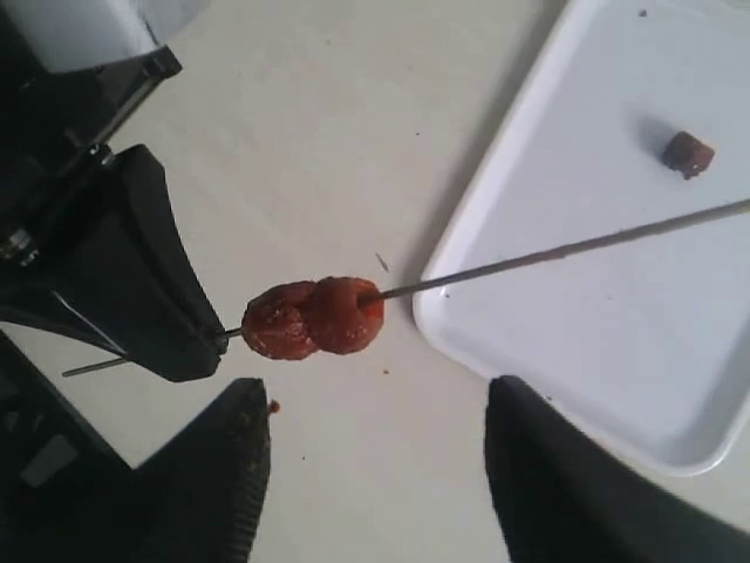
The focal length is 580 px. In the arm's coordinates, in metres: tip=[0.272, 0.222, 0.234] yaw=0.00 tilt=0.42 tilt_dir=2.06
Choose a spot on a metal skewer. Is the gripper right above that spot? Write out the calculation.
Metal skewer: at (563, 249)
Going straight down, the gripper lands at: (450, 317)
Error right in the picture: about 0.068 m
Error up in the picture: about 0.044 m
Picture right, in the arm's axes = (cos(yaw), sin(yaw)) = (cos(0.00), sin(0.00)) = (1.000, 0.000)
Picture up, in the arm's axes = (-sin(yaw), cos(yaw)) = (0.000, 1.000)
Move = error right * picture right + error up * picture up = 0.068 * (1.000, 0.000) + 0.044 * (0.000, 1.000) = (0.068, 0.044) m
Goal = tip + move = (0.272, 0.222) + (0.068, 0.044) = (0.340, 0.266) m
Length of the move = sqrt(0.068^2 + 0.044^2) = 0.081 m
Lined up (within 0.02 m)? 0.081 >= 0.02, so no
